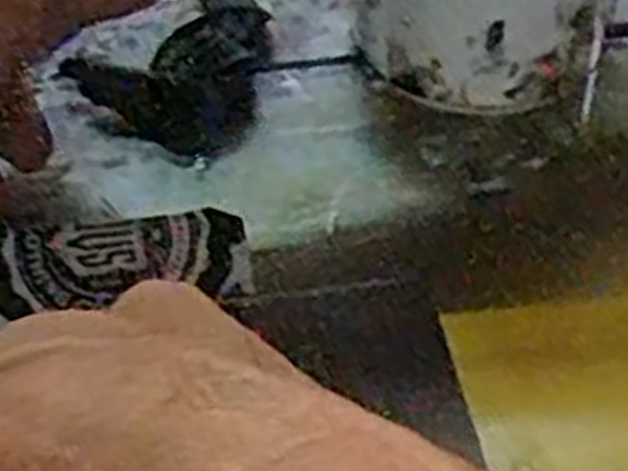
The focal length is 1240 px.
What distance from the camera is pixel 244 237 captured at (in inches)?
12.89

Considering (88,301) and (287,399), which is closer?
(287,399)

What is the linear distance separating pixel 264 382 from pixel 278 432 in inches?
0.52

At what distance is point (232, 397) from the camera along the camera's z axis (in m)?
0.20

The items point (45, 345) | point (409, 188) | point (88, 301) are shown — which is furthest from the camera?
point (409, 188)

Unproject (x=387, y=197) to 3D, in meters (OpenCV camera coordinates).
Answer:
(0.020, -0.011, 0.348)

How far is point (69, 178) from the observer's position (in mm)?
353

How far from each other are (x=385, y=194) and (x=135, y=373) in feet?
0.49

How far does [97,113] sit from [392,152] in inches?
3.46

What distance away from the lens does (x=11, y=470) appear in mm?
206

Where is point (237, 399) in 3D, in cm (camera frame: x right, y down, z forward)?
(-1.3, 2.7, 20.5)

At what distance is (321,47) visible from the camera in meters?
0.39

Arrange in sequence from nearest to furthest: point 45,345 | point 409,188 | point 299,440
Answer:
point 299,440 < point 45,345 < point 409,188

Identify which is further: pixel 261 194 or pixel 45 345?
pixel 261 194

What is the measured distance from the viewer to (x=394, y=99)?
376 mm

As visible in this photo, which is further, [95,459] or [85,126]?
[85,126]

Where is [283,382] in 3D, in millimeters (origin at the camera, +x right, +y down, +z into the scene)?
(-5, 24, 209)

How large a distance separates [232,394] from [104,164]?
0.534 feet

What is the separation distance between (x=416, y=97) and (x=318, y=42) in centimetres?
4.1

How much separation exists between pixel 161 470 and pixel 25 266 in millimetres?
131

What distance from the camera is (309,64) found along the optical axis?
15.24 inches

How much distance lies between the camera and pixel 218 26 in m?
0.38

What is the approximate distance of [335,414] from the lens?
20.0cm
